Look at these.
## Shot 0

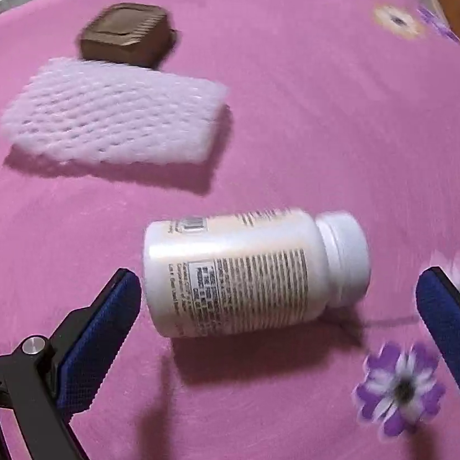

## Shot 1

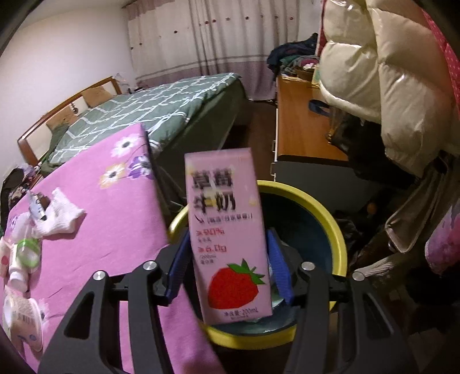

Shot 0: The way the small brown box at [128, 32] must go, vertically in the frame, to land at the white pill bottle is down.
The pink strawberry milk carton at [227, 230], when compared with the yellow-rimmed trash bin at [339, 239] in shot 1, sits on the left.
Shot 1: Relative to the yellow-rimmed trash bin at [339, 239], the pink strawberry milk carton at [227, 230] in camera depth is closer.
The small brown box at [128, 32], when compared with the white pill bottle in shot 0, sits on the left.
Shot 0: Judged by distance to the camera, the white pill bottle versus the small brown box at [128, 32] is closer.
